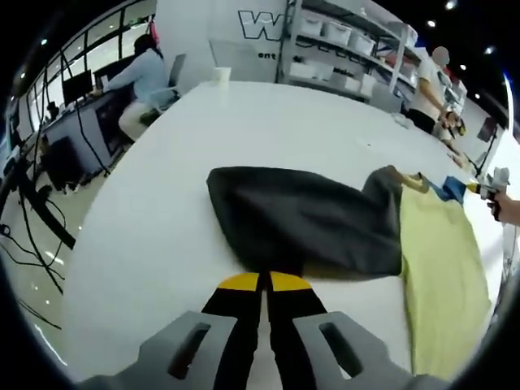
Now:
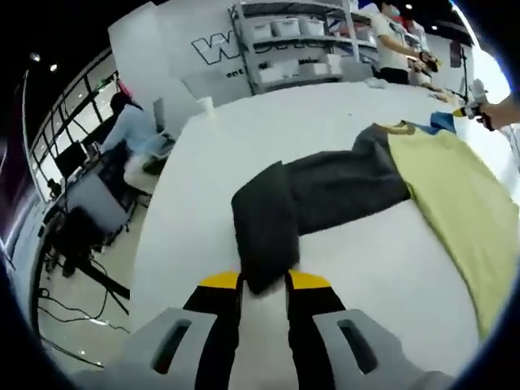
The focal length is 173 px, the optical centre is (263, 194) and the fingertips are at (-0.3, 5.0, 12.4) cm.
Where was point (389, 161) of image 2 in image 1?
[396, 221]
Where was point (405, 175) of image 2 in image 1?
[405, 244]
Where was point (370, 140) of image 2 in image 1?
[386, 188]
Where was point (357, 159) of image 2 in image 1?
[362, 203]
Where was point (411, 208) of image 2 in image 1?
[396, 285]
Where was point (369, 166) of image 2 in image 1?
[370, 216]
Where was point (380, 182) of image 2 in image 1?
[376, 241]
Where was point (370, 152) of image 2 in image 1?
[382, 203]
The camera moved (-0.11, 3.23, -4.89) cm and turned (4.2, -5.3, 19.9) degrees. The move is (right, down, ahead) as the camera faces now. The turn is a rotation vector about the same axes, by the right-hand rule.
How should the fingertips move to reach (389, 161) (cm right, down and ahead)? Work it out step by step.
Match in image 1: (396, 221)
Lens distortion: significant, but it mostly cancels in the depth
With the camera's turn undone = (396, 221) rotated by (-4.2, 5.3, -19.9) degrees = (428, 182)
Parallax in x = 428 - 389 = 39 px
Pixels from centre = 428 - 263 = 165 px
Depth = (focal length * move right - pixels from centre * move ahead) / parallax = (173 * (-0.11) - 165 * (-4.89)) / 39 = (-19.03 - (-806.85)) / 39 = 787.82 / 39 = 20.2 cm
Right of the camera ≈ 18.6 cm
Down from the camera ≈ -4.9 cm
From the fingertips = (right, down, depth) - fingertips = (18.6, -4.9, 20.2) - (-0.3, 5.0, 12.4) = (18.9, -9.9, 7.8) cm
Would closing now pinch that exact spot? no
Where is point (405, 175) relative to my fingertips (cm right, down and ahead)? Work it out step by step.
Match in image 1: (405, 244)
Lens distortion: too large to triangulate
Depth ≈ 17.7 cm
Right of the camera ≈ 19.6 cm
Down from the camera ≈ -2.6 cm
From the fingertips = (right, down, depth) - fingertips = (19.6, -2.6, 17.7) - (-0.3, 5.0, 12.4) = (19.9, -7.6, 5.3) cm
Would closing now pinch that exact spot? no
